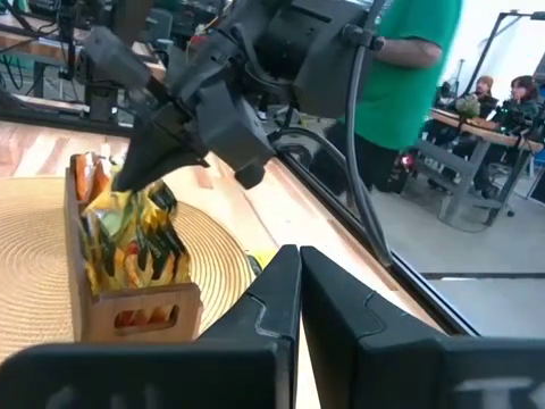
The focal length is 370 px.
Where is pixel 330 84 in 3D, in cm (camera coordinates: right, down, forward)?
(4.0, -8.3, 25.5)

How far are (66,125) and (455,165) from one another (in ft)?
10.40

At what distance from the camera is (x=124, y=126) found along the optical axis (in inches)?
27.14

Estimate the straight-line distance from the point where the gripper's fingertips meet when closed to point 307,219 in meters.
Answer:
0.45

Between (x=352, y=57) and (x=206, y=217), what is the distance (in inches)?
11.62

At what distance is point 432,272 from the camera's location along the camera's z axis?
2.35m

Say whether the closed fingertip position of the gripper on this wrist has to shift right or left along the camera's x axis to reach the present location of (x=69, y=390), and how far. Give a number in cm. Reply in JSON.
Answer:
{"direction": "left", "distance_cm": 2.9}

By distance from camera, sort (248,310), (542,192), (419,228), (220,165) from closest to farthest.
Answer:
(248,310), (220,165), (419,228), (542,192)

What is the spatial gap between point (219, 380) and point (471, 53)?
475.9 centimetres

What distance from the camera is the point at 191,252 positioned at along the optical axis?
0.40m

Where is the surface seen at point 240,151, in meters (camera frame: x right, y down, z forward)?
(-0.024, -0.039, 0.275)

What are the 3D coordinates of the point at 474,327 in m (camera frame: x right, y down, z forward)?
(0.207, 0.126, 0.378)

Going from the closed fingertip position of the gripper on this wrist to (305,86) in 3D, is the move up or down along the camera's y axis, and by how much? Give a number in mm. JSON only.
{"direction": "up", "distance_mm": 97}

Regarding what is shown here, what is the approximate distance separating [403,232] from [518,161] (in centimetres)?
138.1

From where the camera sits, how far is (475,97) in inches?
128.70

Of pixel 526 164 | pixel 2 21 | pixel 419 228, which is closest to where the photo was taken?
pixel 2 21

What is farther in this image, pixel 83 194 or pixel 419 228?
pixel 419 228

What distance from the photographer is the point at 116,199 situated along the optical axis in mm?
294

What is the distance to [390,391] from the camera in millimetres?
49

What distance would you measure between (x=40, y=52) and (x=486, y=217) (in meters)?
3.76

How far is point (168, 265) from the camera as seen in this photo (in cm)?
24.6

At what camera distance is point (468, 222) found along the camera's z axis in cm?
342.1

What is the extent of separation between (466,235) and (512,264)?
0.41m

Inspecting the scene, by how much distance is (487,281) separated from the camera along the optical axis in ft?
8.00

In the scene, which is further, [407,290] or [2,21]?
[2,21]

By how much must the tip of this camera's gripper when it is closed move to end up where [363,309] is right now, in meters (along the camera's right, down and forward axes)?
(0.007, 0.001, -0.042)

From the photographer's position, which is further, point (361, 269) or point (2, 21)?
point (2, 21)
